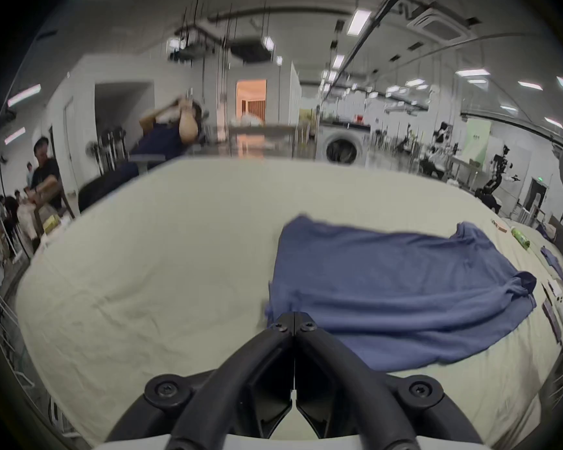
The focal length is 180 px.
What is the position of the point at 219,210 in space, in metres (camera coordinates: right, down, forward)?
(-0.154, -0.038, 0.444)

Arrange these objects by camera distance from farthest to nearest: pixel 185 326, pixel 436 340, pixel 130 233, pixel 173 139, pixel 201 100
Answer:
pixel 201 100 → pixel 173 139 → pixel 130 233 → pixel 185 326 → pixel 436 340

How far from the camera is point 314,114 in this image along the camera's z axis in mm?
6631

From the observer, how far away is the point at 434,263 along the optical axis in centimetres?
27.9

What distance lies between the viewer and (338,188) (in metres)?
0.599

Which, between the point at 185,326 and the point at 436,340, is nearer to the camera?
the point at 436,340

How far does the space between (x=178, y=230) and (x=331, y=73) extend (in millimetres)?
8400

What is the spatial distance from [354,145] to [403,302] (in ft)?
6.693

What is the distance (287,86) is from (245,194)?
267.29 inches

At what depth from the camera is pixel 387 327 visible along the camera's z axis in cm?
16.6

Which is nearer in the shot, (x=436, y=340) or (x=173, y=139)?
(x=436, y=340)

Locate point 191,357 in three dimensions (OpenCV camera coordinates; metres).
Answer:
(-0.104, 0.146, 0.155)

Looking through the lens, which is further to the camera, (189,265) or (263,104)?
(263,104)

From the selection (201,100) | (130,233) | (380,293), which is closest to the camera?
(380,293)

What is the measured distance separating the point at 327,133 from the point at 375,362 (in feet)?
6.750

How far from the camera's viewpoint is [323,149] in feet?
6.271

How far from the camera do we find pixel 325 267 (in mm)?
281

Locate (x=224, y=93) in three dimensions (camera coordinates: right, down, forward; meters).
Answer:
(-2.146, -4.805, 5.418)

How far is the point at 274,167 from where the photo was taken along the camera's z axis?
2.656ft

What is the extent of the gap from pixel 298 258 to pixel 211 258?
149 mm

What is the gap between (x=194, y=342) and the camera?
17.2cm

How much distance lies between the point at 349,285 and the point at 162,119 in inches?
64.52

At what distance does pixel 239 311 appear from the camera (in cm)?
21.5
